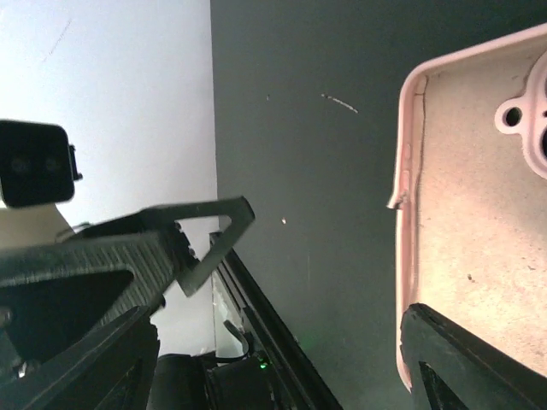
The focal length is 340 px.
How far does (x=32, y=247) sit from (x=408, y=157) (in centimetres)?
15.6

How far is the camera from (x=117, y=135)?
513mm

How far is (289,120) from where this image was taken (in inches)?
10.70

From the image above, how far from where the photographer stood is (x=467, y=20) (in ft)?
0.409

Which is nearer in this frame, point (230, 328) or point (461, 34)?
point (461, 34)

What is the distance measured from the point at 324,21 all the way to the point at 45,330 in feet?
0.717

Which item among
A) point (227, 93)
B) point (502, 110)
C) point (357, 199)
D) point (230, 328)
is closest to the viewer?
point (502, 110)

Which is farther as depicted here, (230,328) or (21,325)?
(230,328)

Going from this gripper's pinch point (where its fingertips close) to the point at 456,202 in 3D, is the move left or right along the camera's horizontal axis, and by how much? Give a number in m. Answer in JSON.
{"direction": "right", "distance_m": 0.074}

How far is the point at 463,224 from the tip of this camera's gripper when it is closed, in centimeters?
8.9

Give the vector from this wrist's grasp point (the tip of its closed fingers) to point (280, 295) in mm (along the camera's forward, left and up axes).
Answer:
(244, -8, -58)

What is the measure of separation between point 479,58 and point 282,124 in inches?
7.04

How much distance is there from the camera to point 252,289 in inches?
16.56

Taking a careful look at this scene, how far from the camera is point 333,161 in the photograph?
0.220 m

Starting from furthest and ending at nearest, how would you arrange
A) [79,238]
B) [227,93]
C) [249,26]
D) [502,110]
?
[227,93], [249,26], [79,238], [502,110]

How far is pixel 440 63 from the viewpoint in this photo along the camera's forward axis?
0.128 m

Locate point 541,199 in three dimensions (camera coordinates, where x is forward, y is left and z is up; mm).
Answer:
(107, -88, 2)

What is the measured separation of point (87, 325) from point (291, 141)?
198 mm

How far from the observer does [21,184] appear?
6.46 inches

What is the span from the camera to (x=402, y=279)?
16.0cm

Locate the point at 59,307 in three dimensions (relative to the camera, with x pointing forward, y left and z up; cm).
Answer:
(12.5, 7.9, -3.8)

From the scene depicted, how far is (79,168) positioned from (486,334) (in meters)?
0.545

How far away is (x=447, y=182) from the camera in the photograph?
139 millimetres

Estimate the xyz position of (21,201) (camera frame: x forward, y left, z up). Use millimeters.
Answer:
(164, 123, 2)

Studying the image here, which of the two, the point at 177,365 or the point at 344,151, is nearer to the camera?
the point at 344,151

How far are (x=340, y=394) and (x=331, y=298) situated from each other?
75 mm

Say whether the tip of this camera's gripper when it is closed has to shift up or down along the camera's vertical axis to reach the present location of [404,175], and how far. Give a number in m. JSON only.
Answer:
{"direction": "up", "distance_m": 0.047}
